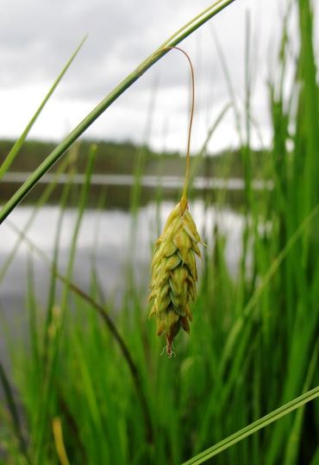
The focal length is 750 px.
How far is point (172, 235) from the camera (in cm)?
12.8
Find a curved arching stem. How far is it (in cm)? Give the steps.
Location: (190, 126)
Edges: (181, 48), (183, 212)
Size in pixels = sqrt((183 - 181)^2 + (212 - 48)^2) = 164 px
Actual size ≈ 2.8 cm
Distance from the camera = focal length * actual size / size in pixels = 750 * 2.8 / 164 = 12.8 cm
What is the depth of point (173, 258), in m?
0.127
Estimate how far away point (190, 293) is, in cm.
12.4
